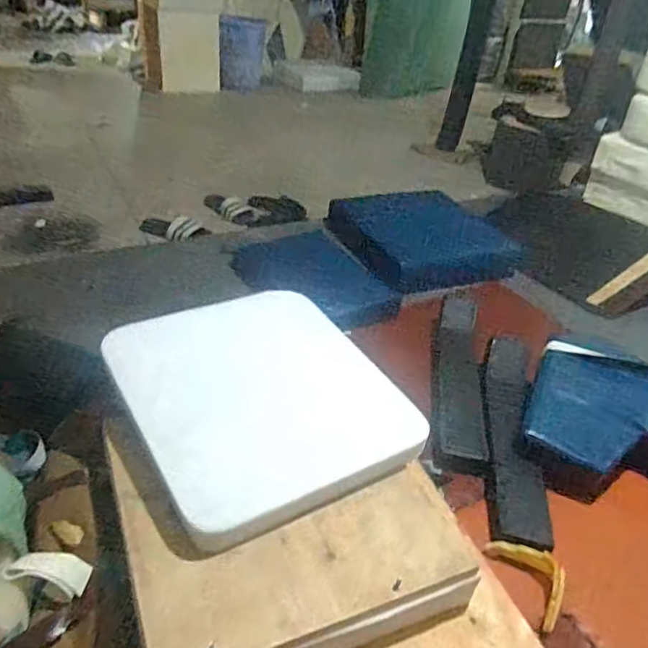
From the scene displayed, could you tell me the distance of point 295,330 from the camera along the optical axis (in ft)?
3.626

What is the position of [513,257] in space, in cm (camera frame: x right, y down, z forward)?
(69.6, -24.2, 208.6)

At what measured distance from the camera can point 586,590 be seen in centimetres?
114.0

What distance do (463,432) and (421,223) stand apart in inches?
44.12

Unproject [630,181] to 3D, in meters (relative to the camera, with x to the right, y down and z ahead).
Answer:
(1.049, -0.485, 1.954)

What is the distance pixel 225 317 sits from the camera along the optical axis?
1.086 metres

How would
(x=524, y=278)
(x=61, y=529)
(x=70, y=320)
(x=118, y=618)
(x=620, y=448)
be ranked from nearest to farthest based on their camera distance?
(x=118, y=618)
(x=61, y=529)
(x=620, y=448)
(x=70, y=320)
(x=524, y=278)

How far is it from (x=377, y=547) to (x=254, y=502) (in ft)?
0.644

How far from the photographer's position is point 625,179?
6.422ft

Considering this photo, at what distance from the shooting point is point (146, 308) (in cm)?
183.1

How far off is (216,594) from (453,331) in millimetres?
1017

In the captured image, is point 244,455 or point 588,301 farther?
point 588,301

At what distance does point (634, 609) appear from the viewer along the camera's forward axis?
111.4 centimetres

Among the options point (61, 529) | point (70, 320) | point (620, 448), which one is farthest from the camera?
point (70, 320)

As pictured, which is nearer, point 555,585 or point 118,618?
point 118,618

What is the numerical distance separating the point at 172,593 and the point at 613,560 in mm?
919

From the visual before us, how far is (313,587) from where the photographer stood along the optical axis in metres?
0.755

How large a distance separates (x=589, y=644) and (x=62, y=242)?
75.73 inches

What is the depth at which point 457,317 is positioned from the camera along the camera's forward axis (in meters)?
1.576

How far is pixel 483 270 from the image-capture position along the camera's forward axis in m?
2.026

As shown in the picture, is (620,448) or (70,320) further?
(70,320)

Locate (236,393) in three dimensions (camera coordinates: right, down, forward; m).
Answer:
(-0.154, 0.123, 0.982)

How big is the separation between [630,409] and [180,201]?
1.807 meters
